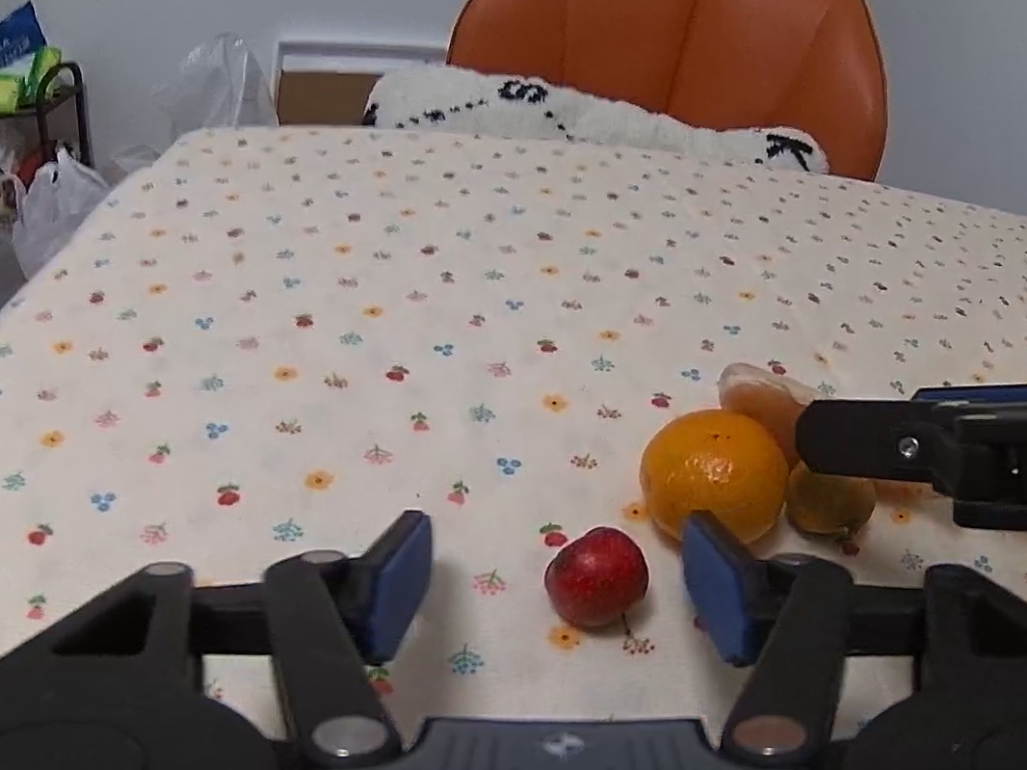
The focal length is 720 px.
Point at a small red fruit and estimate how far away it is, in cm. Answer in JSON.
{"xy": [597, 575], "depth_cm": 15.6}
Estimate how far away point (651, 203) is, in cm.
38.5
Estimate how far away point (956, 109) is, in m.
1.26
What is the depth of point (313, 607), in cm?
8.6
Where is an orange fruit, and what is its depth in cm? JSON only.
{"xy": [715, 462], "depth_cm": 17.7}
